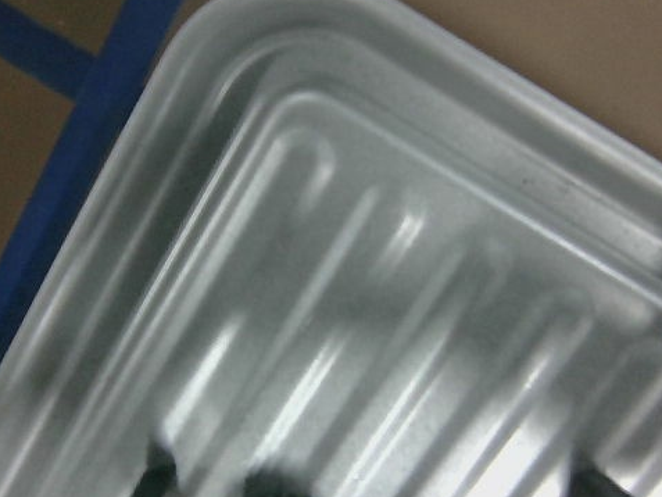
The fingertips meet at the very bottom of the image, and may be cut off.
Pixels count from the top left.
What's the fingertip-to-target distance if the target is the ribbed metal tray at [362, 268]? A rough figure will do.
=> approximately 6 centimeters
